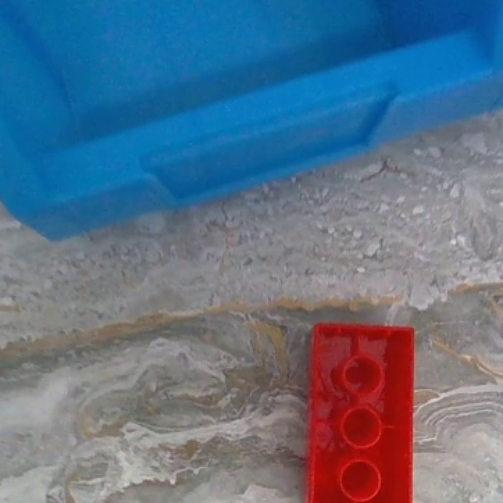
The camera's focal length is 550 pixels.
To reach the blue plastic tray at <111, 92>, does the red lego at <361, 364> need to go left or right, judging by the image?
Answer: left
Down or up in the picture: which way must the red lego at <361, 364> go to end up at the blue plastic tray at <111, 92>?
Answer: up
